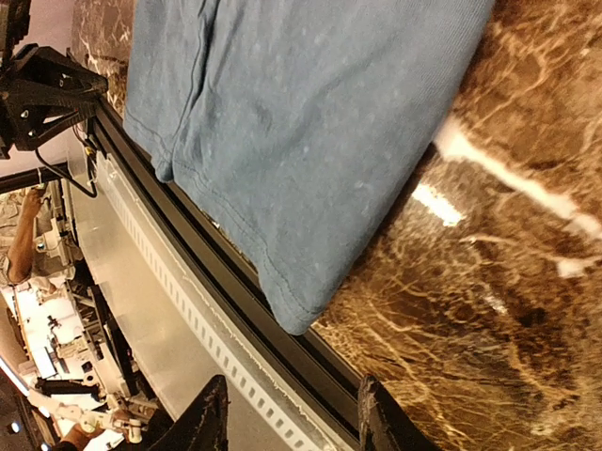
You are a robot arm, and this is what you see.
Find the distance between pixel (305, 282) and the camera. Pixel (305, 282) sits about 13.2 centimeters away.
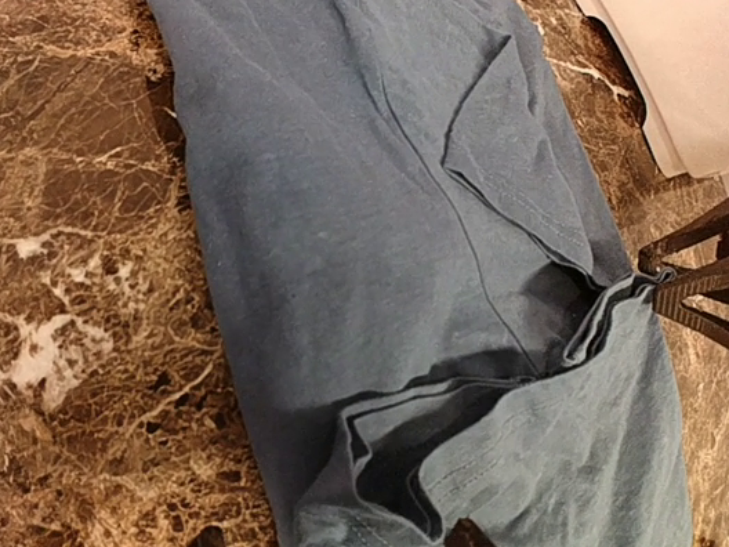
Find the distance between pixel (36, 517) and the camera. Pixel (36, 517) sits about 10.1 centimeters away.
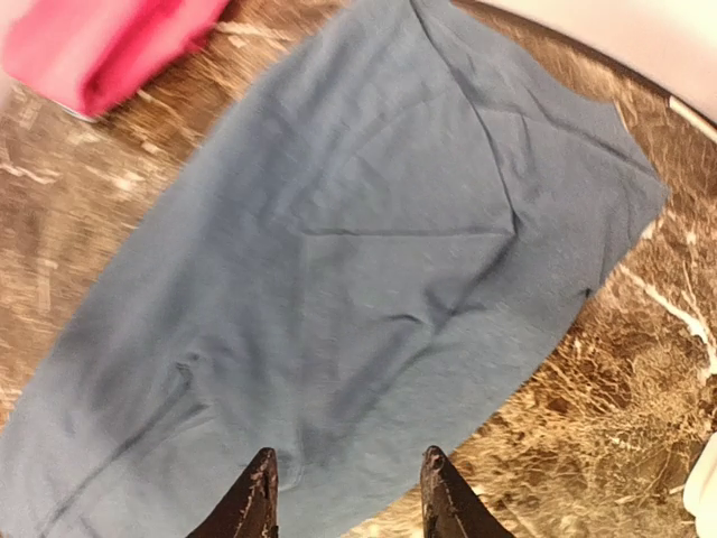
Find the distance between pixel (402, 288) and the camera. Pixel (402, 288) sits about 20.5 centimeters away.
